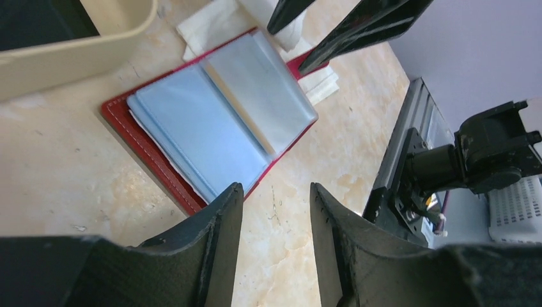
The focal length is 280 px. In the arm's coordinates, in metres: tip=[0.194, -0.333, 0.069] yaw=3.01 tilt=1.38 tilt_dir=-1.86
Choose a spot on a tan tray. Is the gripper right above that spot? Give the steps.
Tan tray: pixel (42, 66)
Spot straight below the gripper: (221, 210)
Offset right in the picture ≈ -0.111 m
Offset up in the picture ≈ 0.036 m
Picture right, in the arm's axes = (cos(yaw), sin(yaw)) = (cos(3.01), sin(3.01)) = (-0.991, 0.131)
Picture up, in the arm's axes = (-sin(yaw), cos(yaw)) = (-0.131, -0.991)
Move = offset right × picture right + offset up × picture up = -0.111 × (-0.991, 0.131) + 0.036 × (-0.131, -0.991) = (0.105, -0.050) m
Target = tip + move = (0.194, -0.333) + (0.105, -0.050) = (0.299, -0.383) m
Length of the move = √(0.105² + (-0.050)²) = 0.116 m
Lined up (within 0.02 m)? 0.116 ≥ 0.02, so no
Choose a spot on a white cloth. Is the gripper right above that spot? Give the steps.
White cloth: pixel (220, 20)
Spot straight below the gripper: (221, 210)
Offset right in the picture ≈ -0.025 m
Offset up in the picture ≈ 0.156 m
Picture right, in the arm's axes = (cos(yaw), sin(yaw)) = (cos(3.01), sin(3.01)) = (-0.991, 0.131)
Picture up, in the arm's axes = (-sin(yaw), cos(yaw)) = (-0.131, -0.991)
Move = offset right × picture right + offset up × picture up = -0.025 × (-0.991, 0.131) + 0.156 × (-0.131, -0.991) = (0.004, -0.158) m
Target = tip + move = (0.194, -0.333) + (0.004, -0.158) = (0.198, -0.491) m
Length of the move = √(0.004² + (-0.158)²) = 0.158 m
Lined up (within 0.02 m)? 0.158 ≥ 0.02, so no
